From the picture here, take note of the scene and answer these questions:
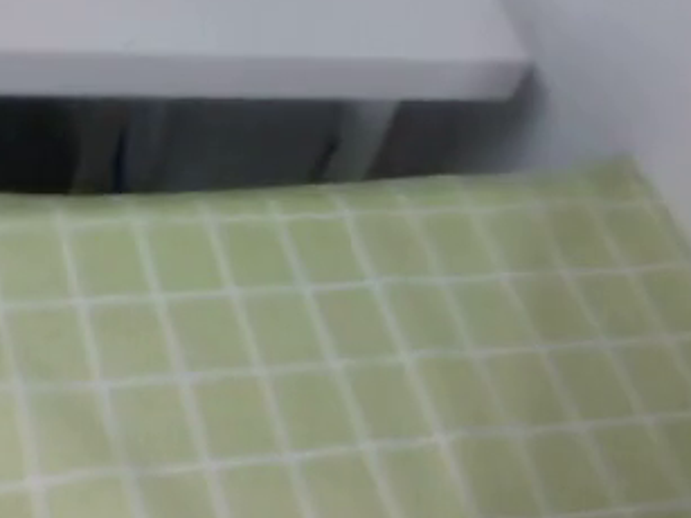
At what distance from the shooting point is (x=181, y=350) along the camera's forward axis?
0.65 m

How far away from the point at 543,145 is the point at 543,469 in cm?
30.7

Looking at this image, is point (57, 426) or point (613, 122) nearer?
point (57, 426)

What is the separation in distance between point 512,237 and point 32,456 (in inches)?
12.18

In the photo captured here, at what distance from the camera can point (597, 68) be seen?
0.86 metres

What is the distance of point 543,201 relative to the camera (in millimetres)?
795

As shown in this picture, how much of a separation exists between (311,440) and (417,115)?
40.9 centimetres

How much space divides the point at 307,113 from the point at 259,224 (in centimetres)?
24.7

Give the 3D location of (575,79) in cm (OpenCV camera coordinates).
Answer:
(14.3, -11.3, 88.2)

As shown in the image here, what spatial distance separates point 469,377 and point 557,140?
0.26 meters

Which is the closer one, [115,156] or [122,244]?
[122,244]

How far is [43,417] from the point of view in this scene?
0.60m

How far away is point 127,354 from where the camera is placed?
2.078 feet

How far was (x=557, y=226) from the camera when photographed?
0.79 m

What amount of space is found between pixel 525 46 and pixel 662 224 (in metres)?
0.16

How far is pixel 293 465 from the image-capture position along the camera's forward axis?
2.039 ft

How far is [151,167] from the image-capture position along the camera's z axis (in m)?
0.95

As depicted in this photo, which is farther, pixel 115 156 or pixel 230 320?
pixel 115 156

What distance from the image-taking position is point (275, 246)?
2.328ft

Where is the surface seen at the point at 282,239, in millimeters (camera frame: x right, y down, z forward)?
(-33, -10, 714)

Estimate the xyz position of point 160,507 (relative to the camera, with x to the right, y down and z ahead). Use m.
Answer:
(-0.080, 0.108, 0.585)
